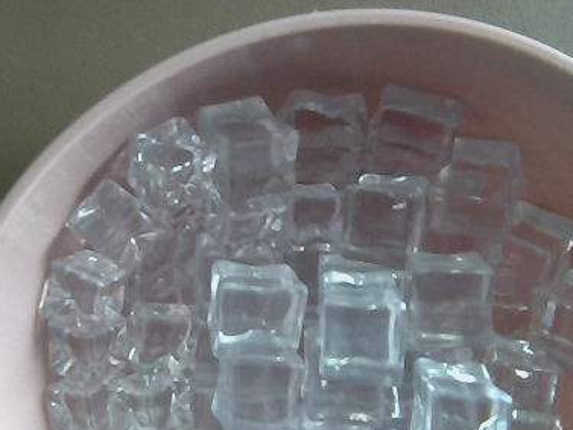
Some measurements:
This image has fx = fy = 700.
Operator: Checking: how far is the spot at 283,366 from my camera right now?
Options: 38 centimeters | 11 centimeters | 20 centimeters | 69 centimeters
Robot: 20 centimeters
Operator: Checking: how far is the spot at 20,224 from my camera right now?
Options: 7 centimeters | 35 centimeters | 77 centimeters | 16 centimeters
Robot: 16 centimeters
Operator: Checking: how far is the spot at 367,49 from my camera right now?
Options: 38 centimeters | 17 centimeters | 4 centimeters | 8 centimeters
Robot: 17 centimeters
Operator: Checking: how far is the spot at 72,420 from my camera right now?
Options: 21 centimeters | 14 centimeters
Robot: 21 centimeters
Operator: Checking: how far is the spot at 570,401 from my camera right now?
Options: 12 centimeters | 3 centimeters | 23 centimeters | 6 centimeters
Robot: 23 centimeters
